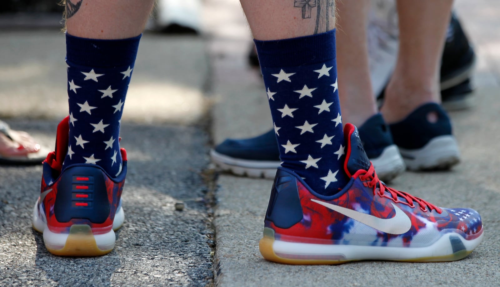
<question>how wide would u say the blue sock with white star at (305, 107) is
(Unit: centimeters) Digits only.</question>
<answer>8.8</answer>
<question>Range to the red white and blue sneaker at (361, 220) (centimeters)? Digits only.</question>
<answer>106.5</answer>
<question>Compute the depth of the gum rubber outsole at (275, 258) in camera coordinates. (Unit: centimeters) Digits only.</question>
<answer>105.1</answer>
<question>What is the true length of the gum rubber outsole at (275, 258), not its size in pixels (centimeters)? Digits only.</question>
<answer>28.2</answer>
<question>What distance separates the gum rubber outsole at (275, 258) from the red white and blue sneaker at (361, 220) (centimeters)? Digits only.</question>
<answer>12.8</answer>
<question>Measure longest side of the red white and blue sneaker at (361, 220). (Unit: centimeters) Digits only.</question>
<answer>29.3</answer>
